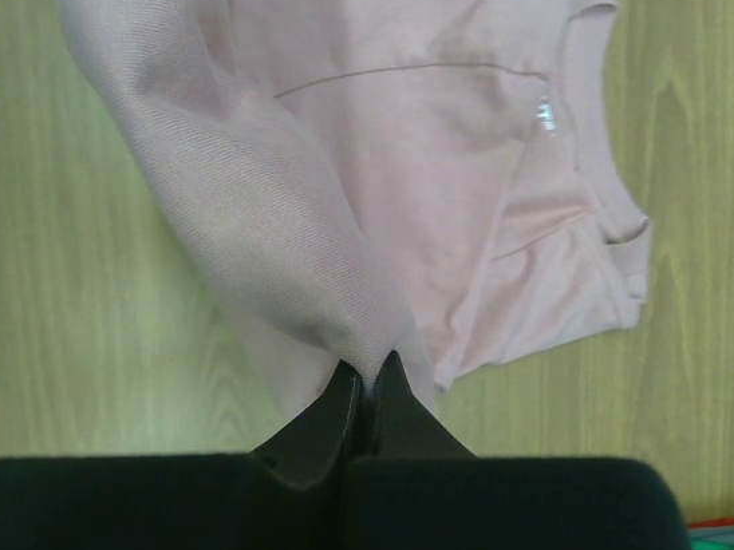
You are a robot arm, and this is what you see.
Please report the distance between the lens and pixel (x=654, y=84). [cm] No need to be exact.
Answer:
32 cm
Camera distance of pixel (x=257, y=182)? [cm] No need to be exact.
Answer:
13 cm
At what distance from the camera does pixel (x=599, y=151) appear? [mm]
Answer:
319 mm
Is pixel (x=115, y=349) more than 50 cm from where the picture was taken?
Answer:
No
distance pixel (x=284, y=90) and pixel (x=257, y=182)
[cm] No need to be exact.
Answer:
18 cm
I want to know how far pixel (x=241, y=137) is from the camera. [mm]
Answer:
136 mm
